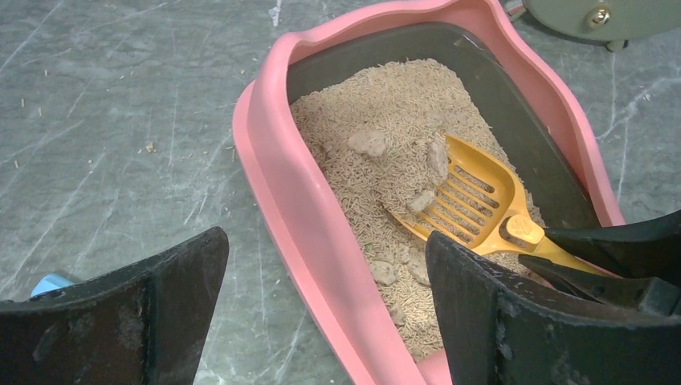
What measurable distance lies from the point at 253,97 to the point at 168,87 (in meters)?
0.146

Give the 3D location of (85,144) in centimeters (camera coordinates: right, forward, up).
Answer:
(-23.7, 32.0, 4.7)

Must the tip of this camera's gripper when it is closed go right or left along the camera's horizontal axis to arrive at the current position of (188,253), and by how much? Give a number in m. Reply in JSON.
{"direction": "left", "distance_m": 0.042}

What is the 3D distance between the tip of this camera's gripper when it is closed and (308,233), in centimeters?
8.9

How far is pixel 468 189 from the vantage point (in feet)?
1.109

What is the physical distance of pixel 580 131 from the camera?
0.931ft

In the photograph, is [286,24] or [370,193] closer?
[370,193]

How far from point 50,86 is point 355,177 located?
306mm

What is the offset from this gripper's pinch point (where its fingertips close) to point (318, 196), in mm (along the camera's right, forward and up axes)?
(-7, 69, 17)

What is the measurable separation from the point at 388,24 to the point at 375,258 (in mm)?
208

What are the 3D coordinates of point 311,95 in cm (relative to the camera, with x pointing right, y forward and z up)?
(-2.8, 34.6, 10.0)

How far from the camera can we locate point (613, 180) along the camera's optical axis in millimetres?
405

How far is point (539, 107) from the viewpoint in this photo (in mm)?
325

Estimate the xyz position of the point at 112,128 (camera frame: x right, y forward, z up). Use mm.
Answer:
(-217, 328, 63)

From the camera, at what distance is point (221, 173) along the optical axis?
1.092ft

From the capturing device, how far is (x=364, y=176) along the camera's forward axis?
32.9 centimetres

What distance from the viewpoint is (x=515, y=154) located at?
1.184ft

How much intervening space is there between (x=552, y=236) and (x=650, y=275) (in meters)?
0.064

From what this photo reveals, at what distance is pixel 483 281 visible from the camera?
0.090 meters

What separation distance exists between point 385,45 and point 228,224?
22.8 cm

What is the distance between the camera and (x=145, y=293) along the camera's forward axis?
8.6cm

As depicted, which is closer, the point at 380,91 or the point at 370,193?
the point at 370,193

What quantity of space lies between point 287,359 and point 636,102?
1.719 ft

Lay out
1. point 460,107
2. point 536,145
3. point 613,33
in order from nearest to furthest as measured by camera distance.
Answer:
point 536,145, point 460,107, point 613,33

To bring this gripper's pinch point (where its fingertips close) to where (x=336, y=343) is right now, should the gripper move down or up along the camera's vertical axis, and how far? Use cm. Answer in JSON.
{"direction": "down", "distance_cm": 8.8}

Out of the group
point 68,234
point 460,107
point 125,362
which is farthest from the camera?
point 460,107

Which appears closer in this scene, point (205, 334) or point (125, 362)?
point (125, 362)
